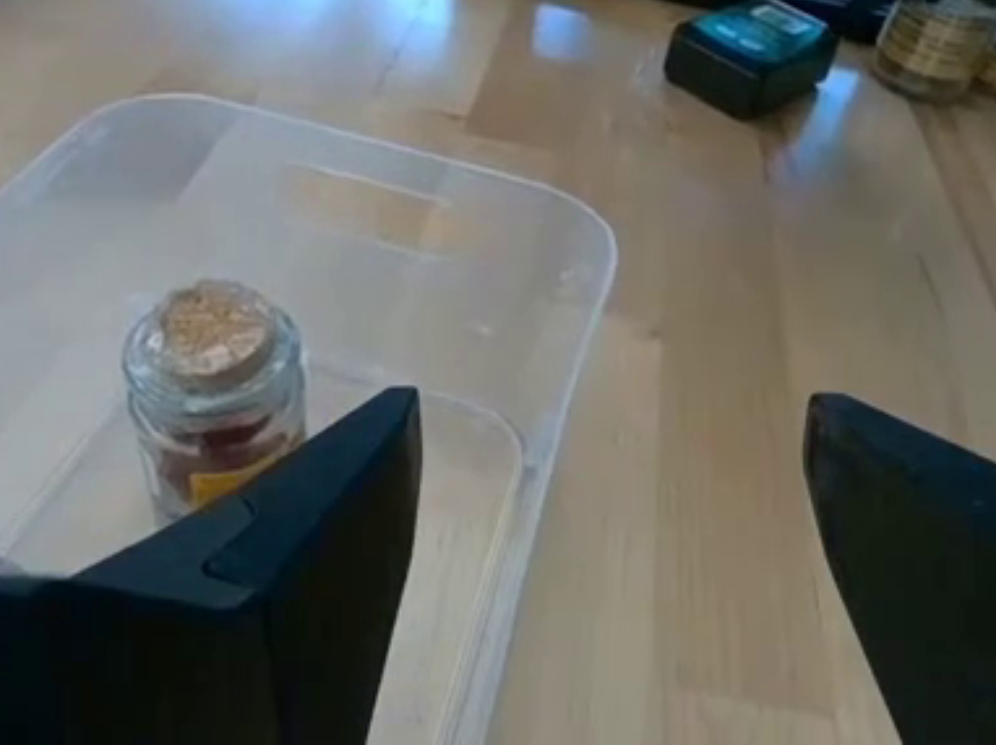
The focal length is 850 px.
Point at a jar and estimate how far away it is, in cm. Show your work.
Pixel: (209, 358)
Endpoints: (131, 414), (301, 373)
Size in the image = sqrt((301 - 131)^2 + (414 - 373)^2) = 175 px
True size ≈ 3.8 cm
Depth = focal length * true size / size in the image = 850 * 3.8 / 175 = 18.5 cm
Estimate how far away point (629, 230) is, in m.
0.349
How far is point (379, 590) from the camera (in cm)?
8.6
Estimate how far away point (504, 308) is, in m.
0.302
